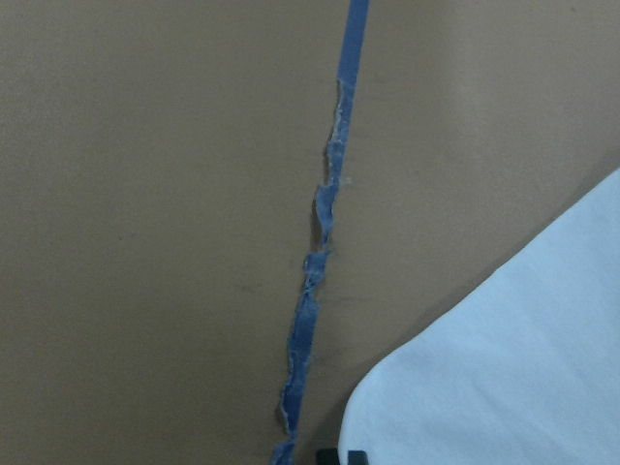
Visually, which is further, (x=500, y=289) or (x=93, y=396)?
(x=500, y=289)

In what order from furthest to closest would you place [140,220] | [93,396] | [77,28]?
[77,28] > [140,220] > [93,396]

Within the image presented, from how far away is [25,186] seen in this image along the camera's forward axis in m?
0.188

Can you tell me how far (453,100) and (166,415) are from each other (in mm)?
193

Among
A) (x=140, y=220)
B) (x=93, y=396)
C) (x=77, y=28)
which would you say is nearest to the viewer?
(x=93, y=396)

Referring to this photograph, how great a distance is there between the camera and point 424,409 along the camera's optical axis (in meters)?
0.176

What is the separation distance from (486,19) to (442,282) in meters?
0.153

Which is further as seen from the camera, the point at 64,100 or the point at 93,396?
the point at 64,100

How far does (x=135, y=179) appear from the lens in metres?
0.194

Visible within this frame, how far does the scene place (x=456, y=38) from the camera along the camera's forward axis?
240mm

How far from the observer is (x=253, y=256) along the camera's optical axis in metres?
0.189

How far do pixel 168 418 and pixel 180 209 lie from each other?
83 mm

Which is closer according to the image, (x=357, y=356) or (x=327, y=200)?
(x=357, y=356)

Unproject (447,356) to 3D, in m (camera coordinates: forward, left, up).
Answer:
(0.183, -0.056, -0.050)

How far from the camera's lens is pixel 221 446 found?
0.164m

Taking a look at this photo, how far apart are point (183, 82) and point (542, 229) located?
7.15 inches

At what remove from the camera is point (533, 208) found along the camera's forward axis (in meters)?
0.211

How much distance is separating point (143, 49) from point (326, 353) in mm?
166

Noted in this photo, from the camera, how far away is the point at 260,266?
188mm

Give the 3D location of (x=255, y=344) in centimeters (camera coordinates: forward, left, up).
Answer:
(17.8, 2.2, -4.3)

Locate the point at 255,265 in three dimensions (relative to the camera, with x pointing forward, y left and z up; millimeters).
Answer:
(188, 23, -13)

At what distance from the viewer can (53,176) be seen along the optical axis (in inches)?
7.52

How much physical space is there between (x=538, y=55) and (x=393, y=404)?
198 millimetres
